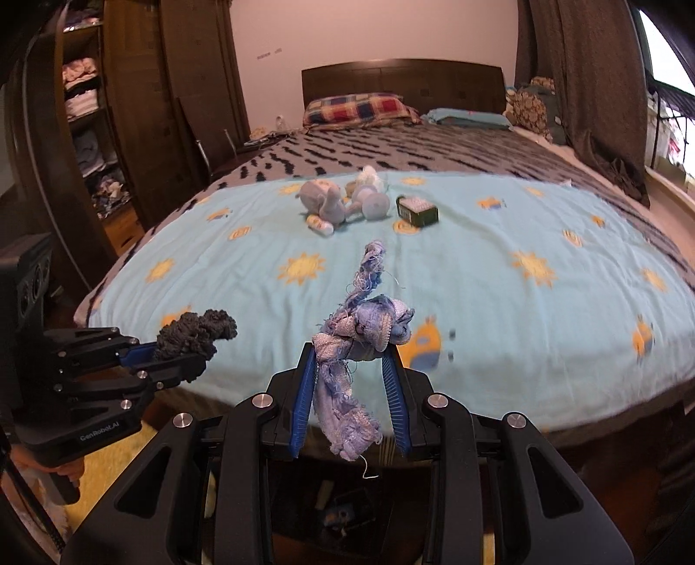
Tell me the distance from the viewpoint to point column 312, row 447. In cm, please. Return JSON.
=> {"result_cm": 25.3}
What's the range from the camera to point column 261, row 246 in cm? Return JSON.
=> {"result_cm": 40.1}
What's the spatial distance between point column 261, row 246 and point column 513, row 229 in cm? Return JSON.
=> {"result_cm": 38.8}
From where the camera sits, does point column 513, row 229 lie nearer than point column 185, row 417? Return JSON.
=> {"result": false}
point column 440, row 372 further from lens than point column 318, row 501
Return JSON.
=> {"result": false}
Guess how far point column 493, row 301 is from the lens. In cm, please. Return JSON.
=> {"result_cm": 23.7}
